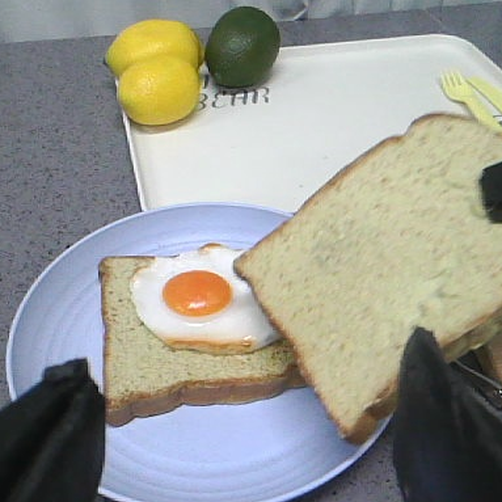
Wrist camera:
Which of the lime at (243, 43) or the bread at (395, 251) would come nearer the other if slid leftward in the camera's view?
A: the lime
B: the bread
B

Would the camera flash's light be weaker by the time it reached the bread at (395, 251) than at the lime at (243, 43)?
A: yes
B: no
B

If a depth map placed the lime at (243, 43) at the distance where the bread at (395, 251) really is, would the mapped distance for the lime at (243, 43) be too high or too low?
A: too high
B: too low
B

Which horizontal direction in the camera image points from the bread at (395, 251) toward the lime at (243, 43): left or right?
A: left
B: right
A

